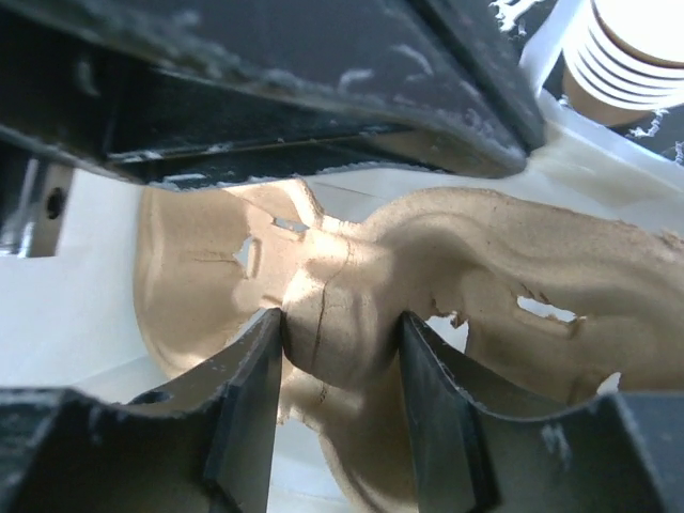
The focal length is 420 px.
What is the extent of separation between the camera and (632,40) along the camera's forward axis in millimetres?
170

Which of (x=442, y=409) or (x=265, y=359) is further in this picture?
(x=265, y=359)

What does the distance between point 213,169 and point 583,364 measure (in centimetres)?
12.6

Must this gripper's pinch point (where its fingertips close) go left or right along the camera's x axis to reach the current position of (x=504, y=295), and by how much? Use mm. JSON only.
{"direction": "right", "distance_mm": 55}

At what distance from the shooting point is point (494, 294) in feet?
0.461

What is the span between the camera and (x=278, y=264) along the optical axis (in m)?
0.153

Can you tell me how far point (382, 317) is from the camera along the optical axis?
122 millimetres

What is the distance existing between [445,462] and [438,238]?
6.3 centimetres

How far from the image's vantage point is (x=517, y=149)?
75 mm

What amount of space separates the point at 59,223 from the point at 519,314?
0.430 feet

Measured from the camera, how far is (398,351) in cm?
13.6

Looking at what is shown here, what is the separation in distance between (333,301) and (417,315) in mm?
32

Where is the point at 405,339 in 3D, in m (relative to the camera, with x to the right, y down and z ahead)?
(0.017, 0.023, 0.122)

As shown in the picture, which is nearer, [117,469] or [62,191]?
[117,469]

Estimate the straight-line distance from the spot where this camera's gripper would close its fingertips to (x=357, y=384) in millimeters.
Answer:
31

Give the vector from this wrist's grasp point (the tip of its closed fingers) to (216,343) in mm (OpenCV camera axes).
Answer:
(-49, 13, 16)

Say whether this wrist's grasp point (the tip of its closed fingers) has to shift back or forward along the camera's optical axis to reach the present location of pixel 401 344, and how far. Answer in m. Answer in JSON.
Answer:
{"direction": "back", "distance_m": 0.021}

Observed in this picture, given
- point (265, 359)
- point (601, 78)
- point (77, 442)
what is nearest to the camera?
point (77, 442)

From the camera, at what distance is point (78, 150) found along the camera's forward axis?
0.072 m

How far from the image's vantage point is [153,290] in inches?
6.21

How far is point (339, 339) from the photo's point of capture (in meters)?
0.121

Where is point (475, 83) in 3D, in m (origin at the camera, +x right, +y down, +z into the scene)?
(0.019, -0.026, 0.062)

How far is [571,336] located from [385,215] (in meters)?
0.074

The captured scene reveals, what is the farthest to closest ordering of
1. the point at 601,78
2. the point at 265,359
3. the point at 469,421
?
1. the point at 601,78
2. the point at 265,359
3. the point at 469,421

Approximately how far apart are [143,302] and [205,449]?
11.3cm

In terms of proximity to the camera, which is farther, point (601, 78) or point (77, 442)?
point (601, 78)

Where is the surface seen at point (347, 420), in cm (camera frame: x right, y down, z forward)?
(0.1, 4.9, 12.9)
